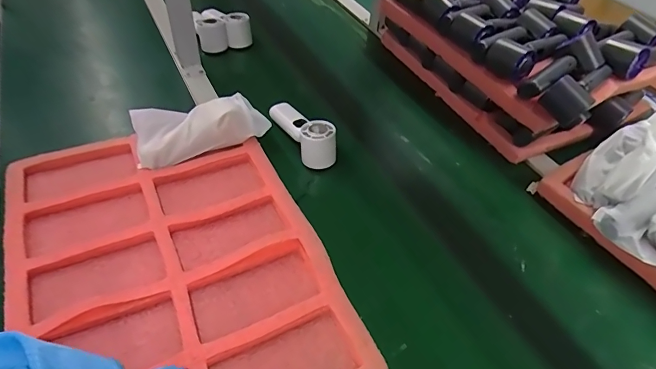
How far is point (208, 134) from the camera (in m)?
0.61
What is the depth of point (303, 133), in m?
0.66
